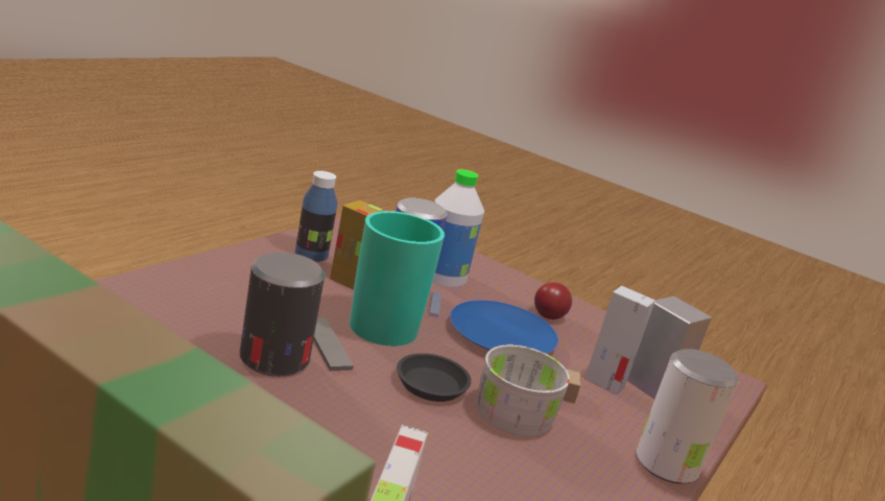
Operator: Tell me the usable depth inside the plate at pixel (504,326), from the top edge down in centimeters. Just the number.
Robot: 1
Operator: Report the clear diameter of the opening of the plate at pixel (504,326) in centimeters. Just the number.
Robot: 14
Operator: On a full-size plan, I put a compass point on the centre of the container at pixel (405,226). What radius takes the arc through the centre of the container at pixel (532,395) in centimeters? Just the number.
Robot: 20
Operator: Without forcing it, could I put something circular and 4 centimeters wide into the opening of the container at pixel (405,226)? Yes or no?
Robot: Yes.
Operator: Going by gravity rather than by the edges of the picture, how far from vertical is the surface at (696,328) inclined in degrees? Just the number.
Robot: 0
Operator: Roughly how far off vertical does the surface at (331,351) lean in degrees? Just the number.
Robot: 90
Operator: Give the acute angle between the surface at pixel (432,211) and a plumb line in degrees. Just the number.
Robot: 88
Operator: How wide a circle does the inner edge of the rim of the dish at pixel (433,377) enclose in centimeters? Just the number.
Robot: 7
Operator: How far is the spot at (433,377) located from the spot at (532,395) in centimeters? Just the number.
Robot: 13
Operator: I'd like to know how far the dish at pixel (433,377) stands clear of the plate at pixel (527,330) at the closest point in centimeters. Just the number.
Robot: 6
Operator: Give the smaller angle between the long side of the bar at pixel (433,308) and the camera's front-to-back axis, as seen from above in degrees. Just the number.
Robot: 2
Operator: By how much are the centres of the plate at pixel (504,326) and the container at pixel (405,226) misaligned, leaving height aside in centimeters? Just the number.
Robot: 15
